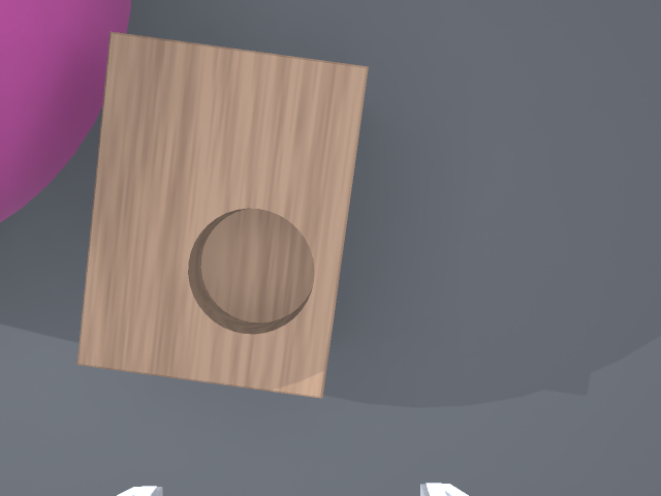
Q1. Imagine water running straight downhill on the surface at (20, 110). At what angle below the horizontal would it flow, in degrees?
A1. 85

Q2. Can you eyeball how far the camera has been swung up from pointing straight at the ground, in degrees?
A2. 5

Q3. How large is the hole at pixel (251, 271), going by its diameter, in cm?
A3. 3

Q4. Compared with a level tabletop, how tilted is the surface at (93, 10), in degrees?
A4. 83

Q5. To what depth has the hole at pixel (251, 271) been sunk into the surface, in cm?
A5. 1

